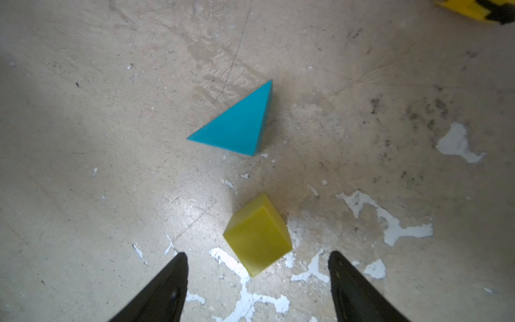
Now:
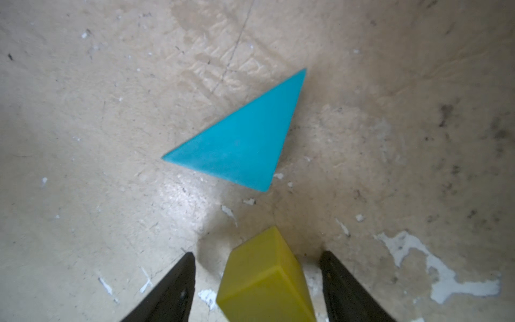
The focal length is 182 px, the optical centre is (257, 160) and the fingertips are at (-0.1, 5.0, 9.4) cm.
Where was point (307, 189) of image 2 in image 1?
[285, 163]
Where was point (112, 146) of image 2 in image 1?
[145, 141]
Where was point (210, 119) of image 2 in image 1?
[215, 117]
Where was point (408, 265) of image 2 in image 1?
[364, 216]
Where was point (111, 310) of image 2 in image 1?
[141, 271]
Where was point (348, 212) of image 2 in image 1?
[316, 179]
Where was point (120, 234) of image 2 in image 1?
[149, 208]
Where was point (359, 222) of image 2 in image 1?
[324, 185]
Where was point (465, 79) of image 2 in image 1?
[384, 81]
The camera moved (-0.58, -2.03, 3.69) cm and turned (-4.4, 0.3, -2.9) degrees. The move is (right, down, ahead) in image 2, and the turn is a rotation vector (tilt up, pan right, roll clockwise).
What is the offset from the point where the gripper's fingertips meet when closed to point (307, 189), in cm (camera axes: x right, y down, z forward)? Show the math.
In image 1: (285, 163)
Lens distortion: small
Corrected for the turn = (285, 163) rotated by (4.4, -0.3, 2.9) degrees = (284, 150)
Disparity in y = 150 - 189 = -39 px
Pixels from centre = 150 - 160 = -10 px
Depth = (focal length * move down - pixels from centre * move ahead) / disparity = (182 * (-2.03) - (-10) * 3.69) / (-39) = (-369.46 - (-36.9)) / (-39) = -332.56 / (-39) = 8.5 cm
Right of the camera = (x - centre x) * depth / focal length = (307 - 257) * 8.5 / 182 = 2.3 cm
Down from the camera = (y - centre y) * depth / focal length = (189 - 160) * 8.5 / 182 = 1.4 cm
Offset = (right, down, depth) - fingertips = (2.3, 1.4, 8.5) - (-0.1, 5.0, 9.4) = (2.4, -3.6, -0.9) cm
Would the fingertips close on that exact spot? no
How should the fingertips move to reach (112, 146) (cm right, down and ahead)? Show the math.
In image 1: (145, 141)
Lens distortion: small
Corrected for the turn = (145, 141) rotated by (4.4, -0.3, 2.9) degrees = (144, 121)
Disparity in x = 144 - 112 = 32 px
Pixels from centre = 144 - 257 = -113 px
Depth = (focal length * move right - pixels from centre * move ahead) / disparity = (182 * (-0.58) - (-113) * 3.69) / 32 = (-105.56 - (-416.97)) / 32 = 311.41 / 32 = 9.7 cm
Right of the camera = (x - centre x) * depth / focal length = (112 - 257) * 9.7 / 182 = -7.7 cm
Down from the camera = (y - centre y) * depth / focal length = (146 - 160) * 9.7 / 182 = -0.7 cm
Offset = (right, down, depth) - fingertips = (-7.7, -0.7, 9.7) - (-0.1, 5.0, 9.4) = (-7.6, -5.7, 0.3) cm
Would the fingertips close on that exact spot? no
